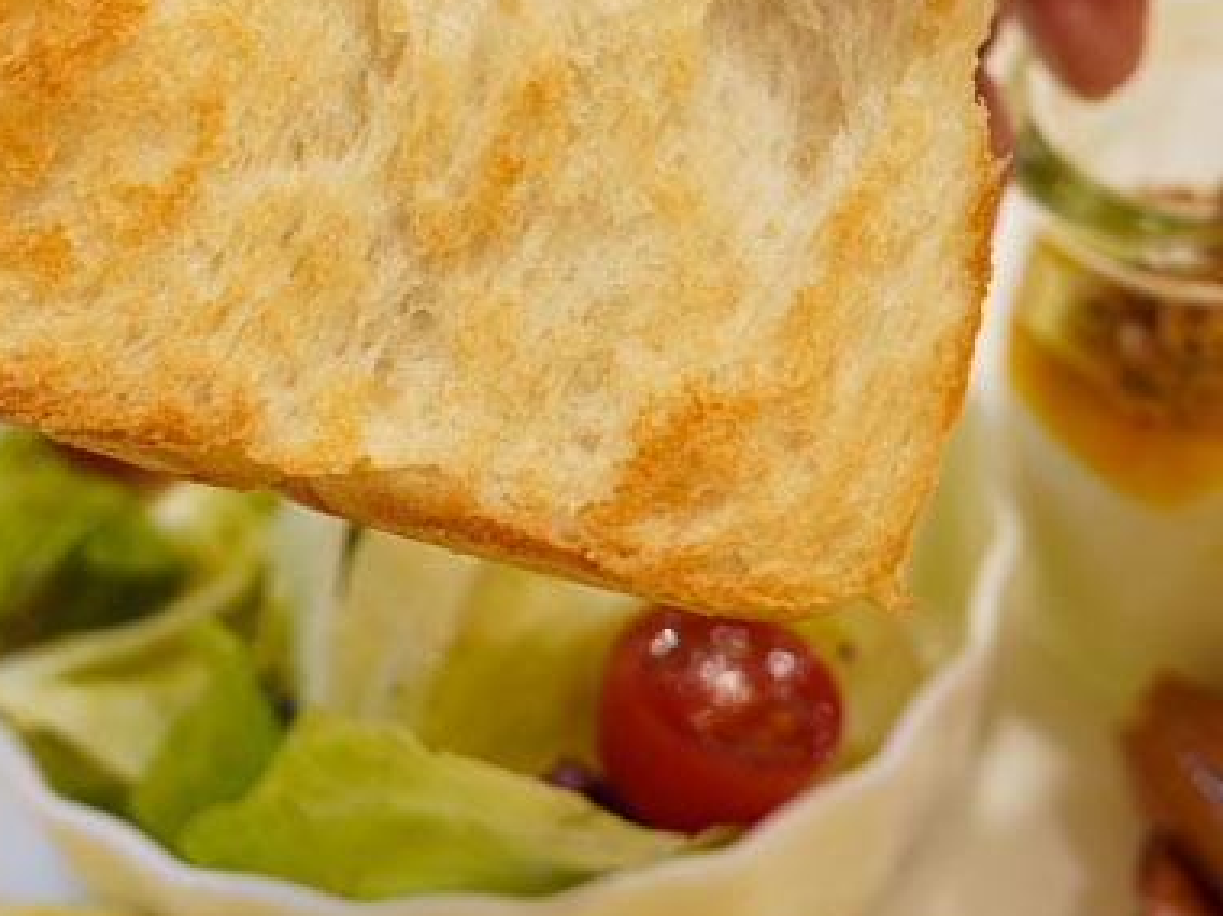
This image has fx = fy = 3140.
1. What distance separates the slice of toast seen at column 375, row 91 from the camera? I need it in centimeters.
33.7 cm.
